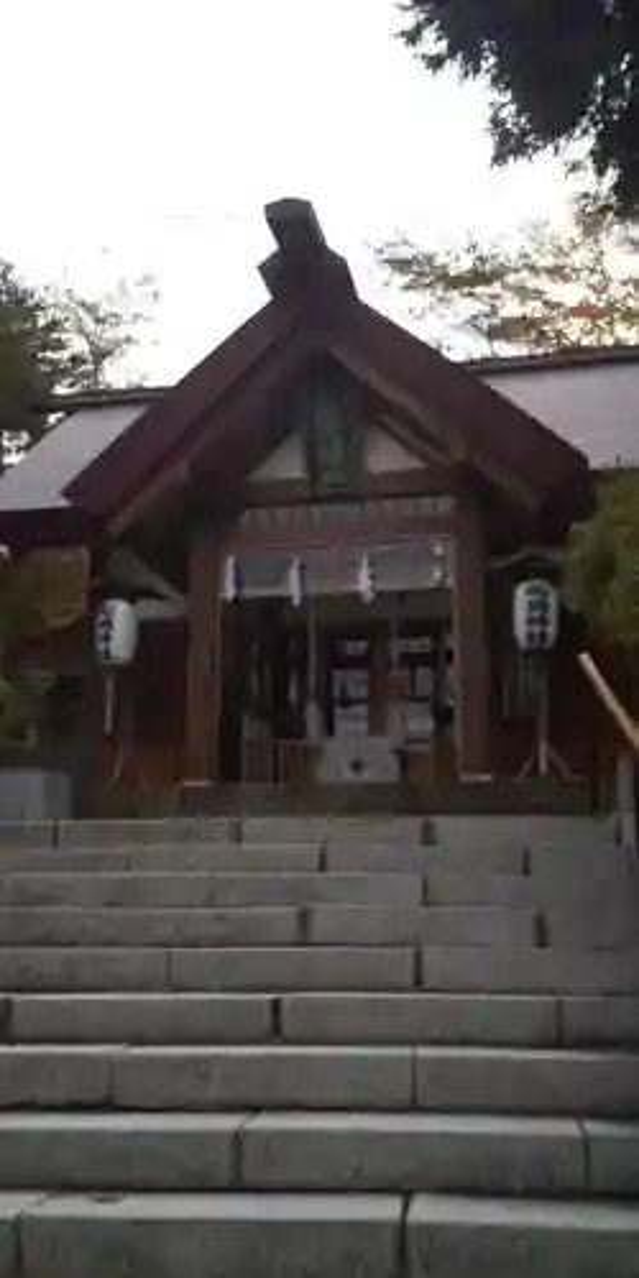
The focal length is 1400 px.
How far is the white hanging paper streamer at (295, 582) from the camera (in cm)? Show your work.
Edges: (295, 555), (294, 607)
Physical size: about 37.9 cm
Apparent size = sqrt((295 - 294)^2 + (607 - 555)^2) = 52 px
Depth = focal length * physical size / apparent size = 1400 * 37.9 / 52 = 1020.4 cm
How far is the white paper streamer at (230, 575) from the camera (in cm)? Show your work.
Edges: (231, 553), (229, 602)
Physical size: about 35.5 cm
Apparent size = sqrt((231 - 229)^2 + (602 - 553)^2) = 49 px
Depth = focal length * physical size / apparent size = 1400 * 35.5 / 49 = 1014.3 cm
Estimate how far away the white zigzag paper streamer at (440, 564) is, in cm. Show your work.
Edges: (438, 541), (439, 588)
Physical size: about 33.3 cm
Apparent size = sqrt((439 - 438)^2 + (588 - 541)^2) = 47 px
Depth = focal length * physical size / apparent size = 1400 * 33.3 / 47 = 991.9 cm
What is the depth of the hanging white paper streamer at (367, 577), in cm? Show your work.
Edges: (367, 552), (367, 604)
Physical size: about 37.7 cm
Apparent size = 604 - 552 = 52 px
Depth = focal length * physical size / apparent size = 1400 * 37.7 / 52 = 1015.0 cm
